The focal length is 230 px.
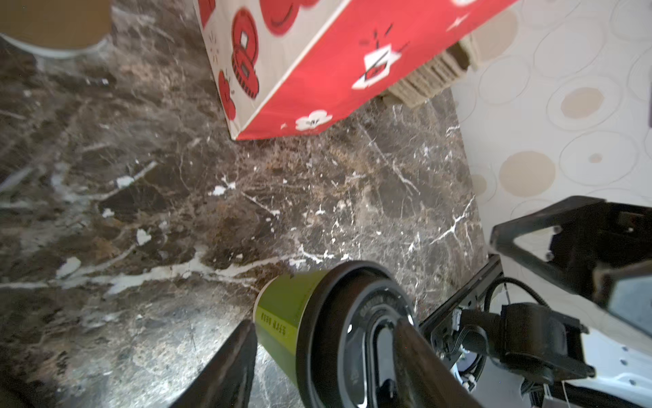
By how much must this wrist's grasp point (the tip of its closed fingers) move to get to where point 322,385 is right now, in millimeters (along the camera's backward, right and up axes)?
(-14, 0, -30)

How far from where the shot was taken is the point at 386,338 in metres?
0.128

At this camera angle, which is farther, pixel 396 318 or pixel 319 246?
pixel 319 246

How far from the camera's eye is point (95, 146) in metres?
0.158

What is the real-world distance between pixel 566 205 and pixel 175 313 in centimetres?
29.6

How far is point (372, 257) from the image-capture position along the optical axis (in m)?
0.310

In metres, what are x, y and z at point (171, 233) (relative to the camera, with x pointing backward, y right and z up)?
(-0.177, -0.117, -0.021)

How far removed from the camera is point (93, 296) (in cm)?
14.5

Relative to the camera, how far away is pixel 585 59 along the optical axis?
1.534ft

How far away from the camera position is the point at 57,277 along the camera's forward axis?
138mm

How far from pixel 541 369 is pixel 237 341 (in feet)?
1.316

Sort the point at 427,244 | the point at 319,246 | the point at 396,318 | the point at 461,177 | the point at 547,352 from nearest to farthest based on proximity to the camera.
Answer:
the point at 396,318
the point at 319,246
the point at 547,352
the point at 427,244
the point at 461,177

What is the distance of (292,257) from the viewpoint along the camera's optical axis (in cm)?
23.7

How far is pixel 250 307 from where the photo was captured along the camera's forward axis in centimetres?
20.3

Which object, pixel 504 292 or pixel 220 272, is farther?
pixel 504 292

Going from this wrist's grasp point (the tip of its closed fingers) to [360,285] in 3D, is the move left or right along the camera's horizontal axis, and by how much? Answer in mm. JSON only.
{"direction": "right", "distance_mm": 21}

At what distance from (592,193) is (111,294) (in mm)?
784

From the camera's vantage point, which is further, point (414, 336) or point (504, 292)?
point (504, 292)

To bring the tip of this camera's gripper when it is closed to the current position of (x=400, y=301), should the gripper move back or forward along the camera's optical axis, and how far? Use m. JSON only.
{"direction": "forward", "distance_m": 0.047}

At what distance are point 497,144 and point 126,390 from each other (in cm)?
78.0

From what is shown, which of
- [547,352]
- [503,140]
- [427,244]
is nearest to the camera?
[547,352]

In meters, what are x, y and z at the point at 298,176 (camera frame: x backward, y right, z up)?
(-0.257, -0.028, 0.028)

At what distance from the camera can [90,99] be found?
0.160m

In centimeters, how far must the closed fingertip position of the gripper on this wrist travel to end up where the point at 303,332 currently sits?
2.5

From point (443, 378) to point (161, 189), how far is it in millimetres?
203

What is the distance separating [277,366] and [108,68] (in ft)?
0.867

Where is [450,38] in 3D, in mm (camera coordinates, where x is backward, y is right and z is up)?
(-151, 84, 102)
